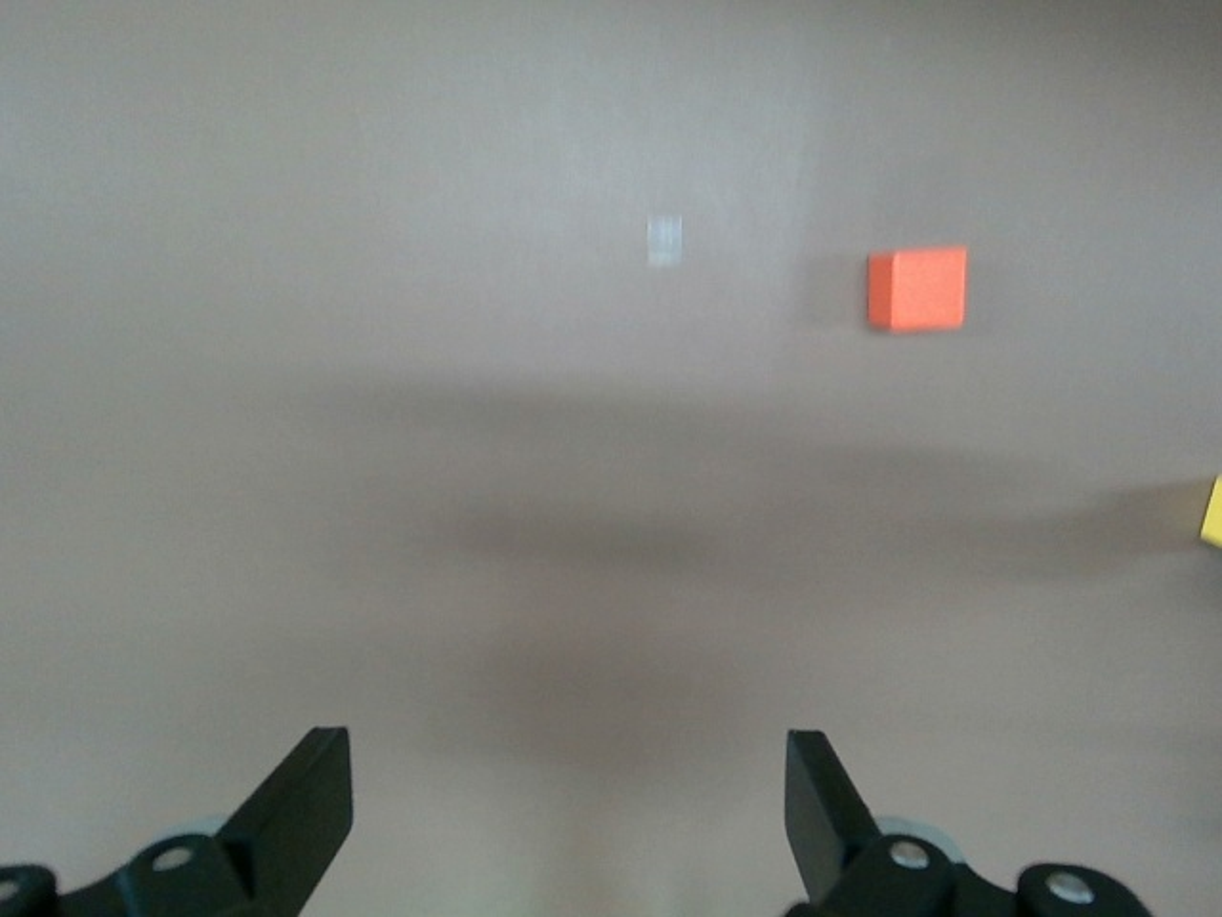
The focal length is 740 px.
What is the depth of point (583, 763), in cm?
62.5
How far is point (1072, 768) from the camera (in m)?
0.634
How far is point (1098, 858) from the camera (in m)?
0.660
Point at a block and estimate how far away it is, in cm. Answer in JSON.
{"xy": [919, 285], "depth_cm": 48.7}
